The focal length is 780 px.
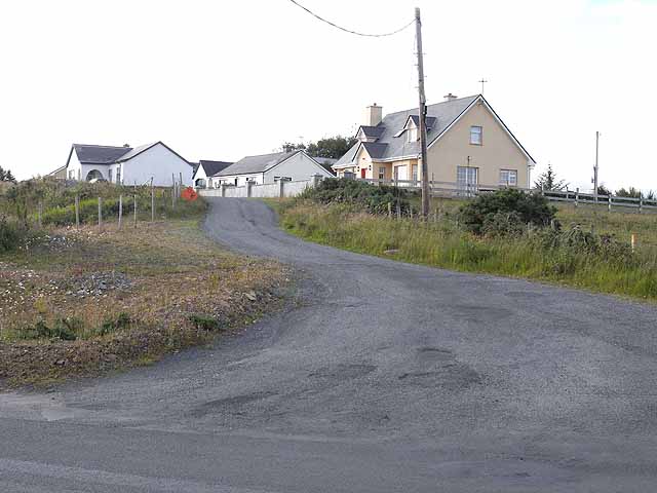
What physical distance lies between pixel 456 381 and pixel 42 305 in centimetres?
873

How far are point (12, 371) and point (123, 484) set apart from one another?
4311 mm

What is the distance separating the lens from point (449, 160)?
52.4m

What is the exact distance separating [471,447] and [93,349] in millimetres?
5500

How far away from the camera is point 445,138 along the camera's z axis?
5178cm

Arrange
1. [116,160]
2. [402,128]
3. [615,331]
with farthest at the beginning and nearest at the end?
[116,160] > [402,128] > [615,331]

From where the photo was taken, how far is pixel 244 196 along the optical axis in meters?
56.1

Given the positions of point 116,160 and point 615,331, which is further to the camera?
point 116,160

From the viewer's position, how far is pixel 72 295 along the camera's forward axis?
1590 cm

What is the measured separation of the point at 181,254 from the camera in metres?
22.6

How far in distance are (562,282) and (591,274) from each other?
75cm

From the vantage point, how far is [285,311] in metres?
14.2

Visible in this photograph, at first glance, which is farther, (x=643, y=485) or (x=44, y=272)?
(x=44, y=272)

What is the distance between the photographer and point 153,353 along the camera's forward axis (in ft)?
34.7

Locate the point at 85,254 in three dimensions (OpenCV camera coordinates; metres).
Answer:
(-7.09, 0.22, 22.75)

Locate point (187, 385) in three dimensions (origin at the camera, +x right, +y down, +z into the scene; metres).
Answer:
(-1.64, 1.62, 9.07)

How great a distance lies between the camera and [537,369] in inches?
387

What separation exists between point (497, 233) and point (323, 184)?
58.3 feet

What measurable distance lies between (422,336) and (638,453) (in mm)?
5442

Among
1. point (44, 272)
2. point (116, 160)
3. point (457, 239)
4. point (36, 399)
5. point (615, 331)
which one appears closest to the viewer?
point (36, 399)

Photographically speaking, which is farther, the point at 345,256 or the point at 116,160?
the point at 116,160

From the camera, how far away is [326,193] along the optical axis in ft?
129

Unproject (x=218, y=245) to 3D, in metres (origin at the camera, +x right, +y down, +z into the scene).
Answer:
(-3.68, -0.02, 25.98)
